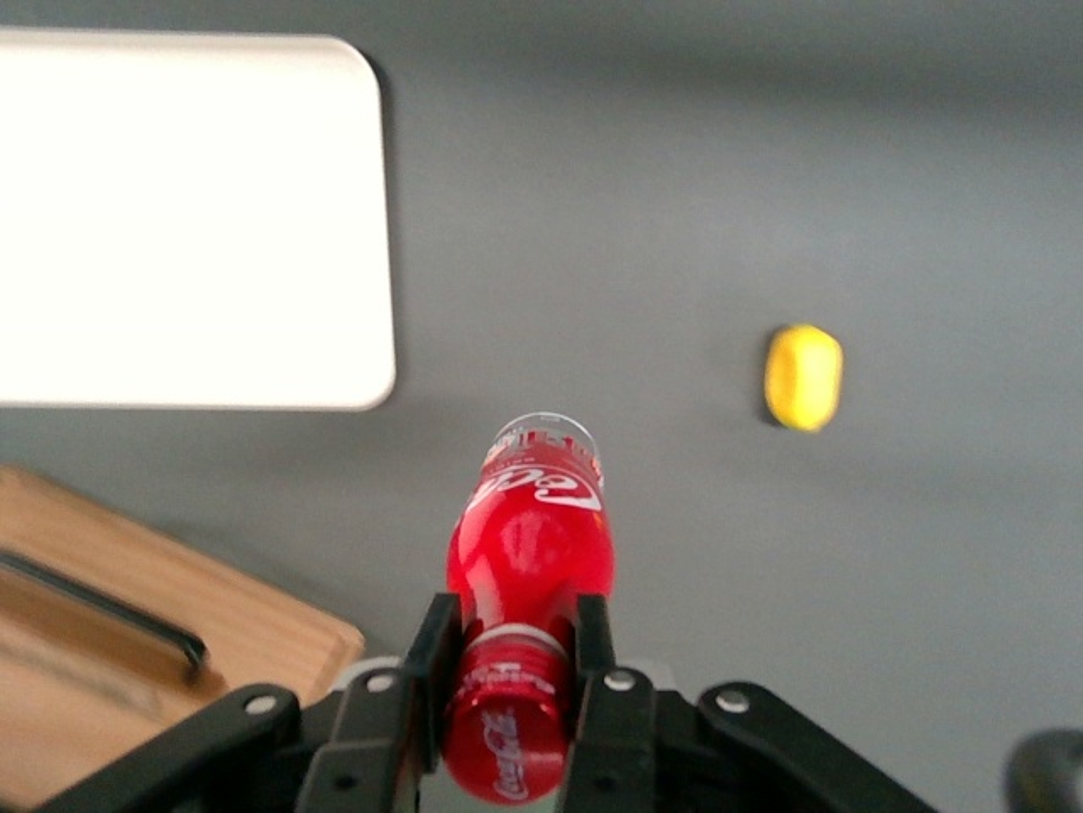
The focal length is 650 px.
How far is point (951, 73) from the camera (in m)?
0.467
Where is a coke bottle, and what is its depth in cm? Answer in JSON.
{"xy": [528, 539], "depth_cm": 16.9}
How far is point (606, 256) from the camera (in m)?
0.501
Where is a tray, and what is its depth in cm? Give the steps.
Position in the image: (188, 219)
Endpoints: (198, 36), (198, 409)
Size in the image = 409 - 36 = 373 px
Physical size ≈ 27.5 cm
Depth = focal length × physical size / size in the image = 650 × 27.5 / 373 = 47.9 cm
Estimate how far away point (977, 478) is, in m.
0.561
